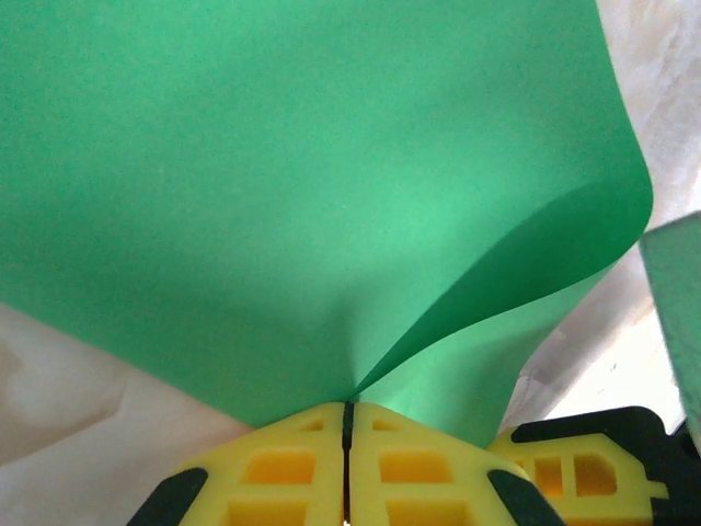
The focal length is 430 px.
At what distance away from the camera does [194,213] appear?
0.196 ft

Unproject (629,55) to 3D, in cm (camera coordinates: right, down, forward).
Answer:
(6.7, -5.0, 10.0)

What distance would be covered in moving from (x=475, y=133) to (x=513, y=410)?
9.6 centimetres

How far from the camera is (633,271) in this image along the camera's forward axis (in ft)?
0.490

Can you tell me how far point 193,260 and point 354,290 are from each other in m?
0.031

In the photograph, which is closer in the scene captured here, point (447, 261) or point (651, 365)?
point (447, 261)

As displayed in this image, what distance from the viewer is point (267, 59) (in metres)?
0.057

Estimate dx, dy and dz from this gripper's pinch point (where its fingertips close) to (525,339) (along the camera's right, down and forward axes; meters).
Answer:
(0.051, -0.014, 0.029)

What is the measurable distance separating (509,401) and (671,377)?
0.535 feet

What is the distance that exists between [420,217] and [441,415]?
0.192ft

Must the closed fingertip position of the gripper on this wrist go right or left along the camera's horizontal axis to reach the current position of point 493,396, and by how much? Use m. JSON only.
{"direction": "right", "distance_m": 0.042}

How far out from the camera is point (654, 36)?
4.04 inches

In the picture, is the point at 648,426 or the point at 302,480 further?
the point at 648,426

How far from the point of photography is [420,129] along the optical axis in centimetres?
7.6

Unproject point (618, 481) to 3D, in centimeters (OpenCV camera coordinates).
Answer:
(6.4, 5.0, 10.0)

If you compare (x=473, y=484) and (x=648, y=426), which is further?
(x=648, y=426)

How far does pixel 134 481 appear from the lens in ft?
0.234

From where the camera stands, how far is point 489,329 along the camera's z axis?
0.111 meters

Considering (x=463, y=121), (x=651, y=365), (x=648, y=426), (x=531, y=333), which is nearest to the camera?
(x=463, y=121)

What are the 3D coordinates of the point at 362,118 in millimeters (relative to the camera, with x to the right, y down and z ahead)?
(3, -24, 69)

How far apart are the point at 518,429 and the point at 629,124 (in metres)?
0.089

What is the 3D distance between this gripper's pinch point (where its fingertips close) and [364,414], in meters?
0.013

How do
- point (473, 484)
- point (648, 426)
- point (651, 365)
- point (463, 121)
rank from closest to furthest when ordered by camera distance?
1. point (473, 484)
2. point (463, 121)
3. point (648, 426)
4. point (651, 365)

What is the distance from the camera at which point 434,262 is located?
3.57 inches

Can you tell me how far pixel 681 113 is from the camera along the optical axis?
12.5cm

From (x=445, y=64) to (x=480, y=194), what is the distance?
28 millimetres

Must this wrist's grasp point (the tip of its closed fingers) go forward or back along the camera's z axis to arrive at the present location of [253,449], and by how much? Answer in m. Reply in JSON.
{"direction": "back", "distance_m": 0.024}
